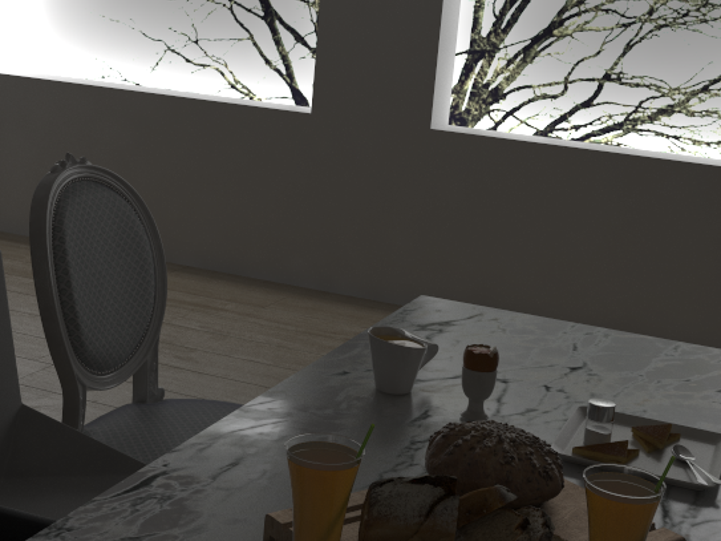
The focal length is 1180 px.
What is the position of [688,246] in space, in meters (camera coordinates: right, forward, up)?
(1.15, 4.13, 0.08)

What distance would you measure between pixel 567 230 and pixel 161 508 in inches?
125

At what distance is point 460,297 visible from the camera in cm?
447

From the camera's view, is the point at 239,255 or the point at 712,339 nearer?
the point at 712,339

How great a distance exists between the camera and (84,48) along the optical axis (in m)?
5.36

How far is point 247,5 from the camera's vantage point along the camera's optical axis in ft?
16.5

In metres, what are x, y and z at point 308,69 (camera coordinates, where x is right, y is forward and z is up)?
(-0.22, 4.97, 0.85)

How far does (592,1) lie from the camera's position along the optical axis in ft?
14.7

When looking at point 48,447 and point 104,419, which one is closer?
point 48,447

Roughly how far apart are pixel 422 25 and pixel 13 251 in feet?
6.28

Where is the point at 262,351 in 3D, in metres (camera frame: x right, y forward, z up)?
(-0.32, 3.81, -0.26)

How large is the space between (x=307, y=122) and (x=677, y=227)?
4.79 ft

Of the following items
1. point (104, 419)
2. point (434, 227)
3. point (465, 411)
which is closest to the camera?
point (465, 411)

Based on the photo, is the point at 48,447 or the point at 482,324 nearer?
the point at 48,447

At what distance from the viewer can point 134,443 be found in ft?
6.46

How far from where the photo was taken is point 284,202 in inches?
184

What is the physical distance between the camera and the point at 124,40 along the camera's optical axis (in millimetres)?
5278

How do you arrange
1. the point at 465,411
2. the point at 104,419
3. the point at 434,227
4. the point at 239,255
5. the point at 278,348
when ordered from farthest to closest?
the point at 239,255
the point at 434,227
the point at 278,348
the point at 104,419
the point at 465,411

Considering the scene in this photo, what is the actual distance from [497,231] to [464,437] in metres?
3.12

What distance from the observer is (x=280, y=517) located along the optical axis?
122 cm

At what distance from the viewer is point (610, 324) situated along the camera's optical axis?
4.28m

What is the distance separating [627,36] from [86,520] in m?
3.66

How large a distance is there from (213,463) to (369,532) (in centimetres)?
36
